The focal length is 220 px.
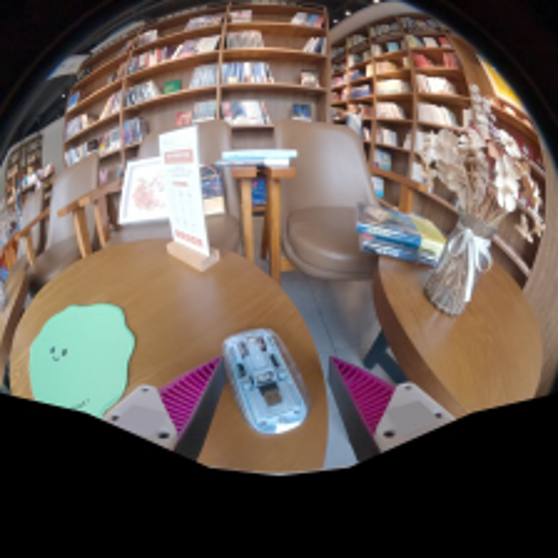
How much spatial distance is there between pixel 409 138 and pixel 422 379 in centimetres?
245.2

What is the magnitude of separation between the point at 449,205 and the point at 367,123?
1.911 meters

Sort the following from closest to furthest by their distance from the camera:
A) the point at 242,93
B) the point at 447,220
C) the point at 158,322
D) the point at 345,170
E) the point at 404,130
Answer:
the point at 158,322 → the point at 345,170 → the point at 242,93 → the point at 447,220 → the point at 404,130

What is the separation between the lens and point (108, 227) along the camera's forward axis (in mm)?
665

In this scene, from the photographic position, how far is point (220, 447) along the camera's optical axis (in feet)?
0.440

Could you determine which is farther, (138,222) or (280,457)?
(138,222)

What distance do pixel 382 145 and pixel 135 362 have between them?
3042 mm

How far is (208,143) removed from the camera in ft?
2.555

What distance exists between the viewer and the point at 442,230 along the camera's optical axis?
1686mm

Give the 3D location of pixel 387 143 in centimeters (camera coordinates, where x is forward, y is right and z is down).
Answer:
(204.9, 133.1, -166.0)

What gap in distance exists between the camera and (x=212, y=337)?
0.756ft

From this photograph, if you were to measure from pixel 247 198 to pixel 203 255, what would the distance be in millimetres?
383

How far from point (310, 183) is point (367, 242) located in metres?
0.602

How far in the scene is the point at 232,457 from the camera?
0.419 feet

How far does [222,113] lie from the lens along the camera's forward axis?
1.294 metres

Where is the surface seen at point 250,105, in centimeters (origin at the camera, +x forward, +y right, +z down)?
(130.2, -22.7, -135.7)

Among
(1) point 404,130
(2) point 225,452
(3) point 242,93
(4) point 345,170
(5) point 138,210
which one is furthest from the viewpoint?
(1) point 404,130

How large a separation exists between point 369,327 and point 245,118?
1709mm

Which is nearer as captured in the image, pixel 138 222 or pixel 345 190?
pixel 138 222

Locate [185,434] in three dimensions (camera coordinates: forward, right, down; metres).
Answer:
(0.067, -0.039, 0.066)

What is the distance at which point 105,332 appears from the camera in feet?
0.694

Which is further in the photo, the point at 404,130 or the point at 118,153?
the point at 404,130

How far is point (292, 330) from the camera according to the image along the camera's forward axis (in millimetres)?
246
